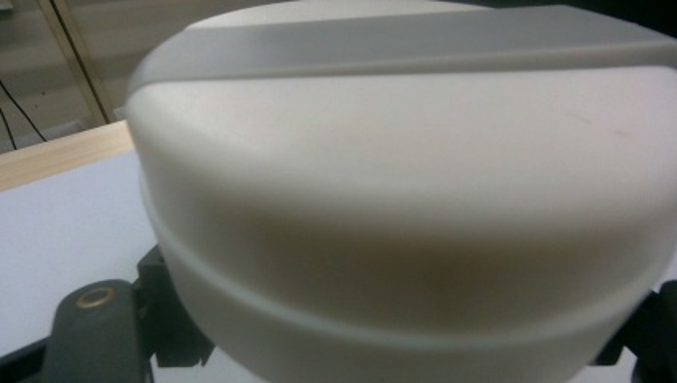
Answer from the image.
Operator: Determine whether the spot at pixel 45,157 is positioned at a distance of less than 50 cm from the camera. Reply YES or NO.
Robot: YES
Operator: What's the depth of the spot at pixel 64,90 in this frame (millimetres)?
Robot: Around 1104 mm.
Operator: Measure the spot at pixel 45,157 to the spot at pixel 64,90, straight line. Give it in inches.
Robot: 42.2 in
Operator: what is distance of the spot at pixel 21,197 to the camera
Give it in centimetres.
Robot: 21.8 cm.
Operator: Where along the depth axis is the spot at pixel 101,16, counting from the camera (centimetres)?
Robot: Maybe 108.5 cm.
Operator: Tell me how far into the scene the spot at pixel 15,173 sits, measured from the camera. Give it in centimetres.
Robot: 27.4 cm from the camera.
